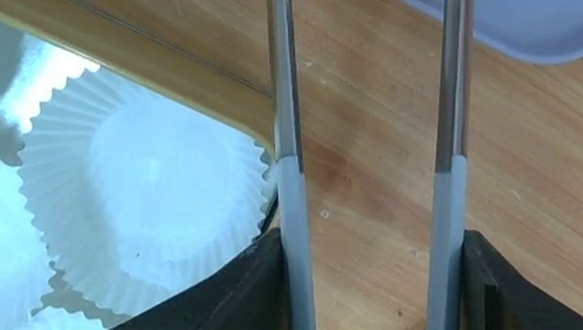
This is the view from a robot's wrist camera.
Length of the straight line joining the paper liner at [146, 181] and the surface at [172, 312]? 5.1 in.
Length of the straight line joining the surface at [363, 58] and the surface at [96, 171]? 3.9 in.
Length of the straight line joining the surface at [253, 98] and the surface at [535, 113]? 4.1 in.
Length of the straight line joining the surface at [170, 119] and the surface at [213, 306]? 5.0 in.
